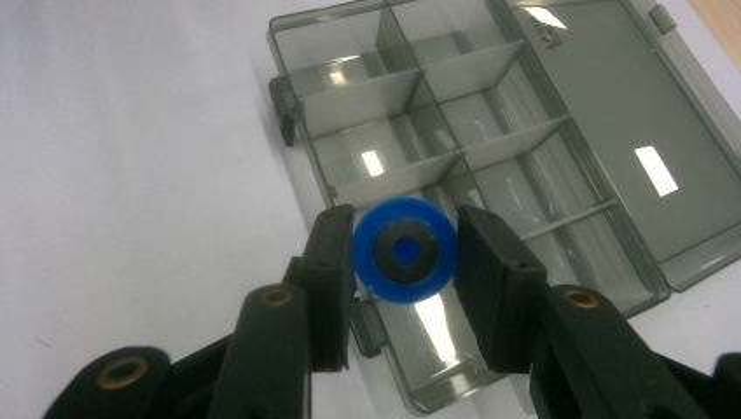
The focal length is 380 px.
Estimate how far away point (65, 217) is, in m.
0.190
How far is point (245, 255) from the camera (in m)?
0.194
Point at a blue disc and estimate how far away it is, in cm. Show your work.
Location: (397, 210)
Endpoints: (405, 198), (405, 302)
Apparent size = 302 − 198 = 104 px
Actual size ≈ 2.4 cm
Depth = focal length × actual size / apparent size = 380 × 2.4 / 104 = 8.8 cm
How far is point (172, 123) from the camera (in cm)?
21.1
